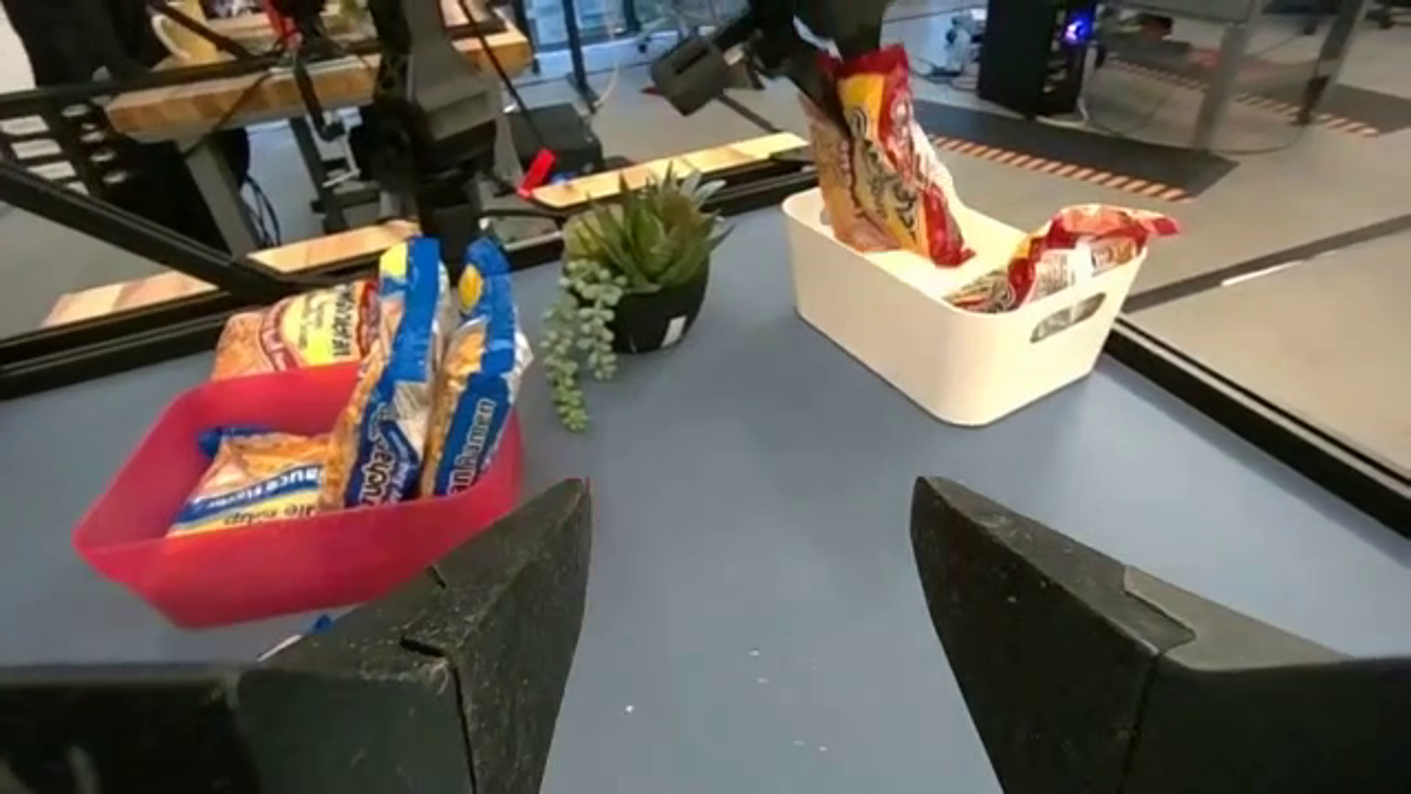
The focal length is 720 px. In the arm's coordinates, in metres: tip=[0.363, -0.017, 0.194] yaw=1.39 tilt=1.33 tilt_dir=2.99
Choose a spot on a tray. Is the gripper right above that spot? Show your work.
Tray: at (298, 556)
Going straight down, the gripper lands: below the image
Error right in the image ≈ -0.209 m
Error up in the image ≈ 0.142 m
Image right, in the arm's axes = (cos(yaw), sin(yaw)) = (cos(1.39), sin(1.39)) = (0.180, 0.984)
Image up, in the arm's axes = (-sin(yaw), cos(yaw)) = (-0.984, 0.180)
Move = error right × image right + error up × image up = -0.209 × (0.180, 0.984) + 0.142 × (-0.984, 0.180) = (-0.177, -0.180) m
New position = tip + move = (0.363, -0.017) + (-0.177, -0.180) = (0.186, -0.197) m
Length of the move = √((-0.177)² + (-0.180)²) = 0.252 m
Lined up (within 0.02 m)? 0.252 ≥ 0.02, so no
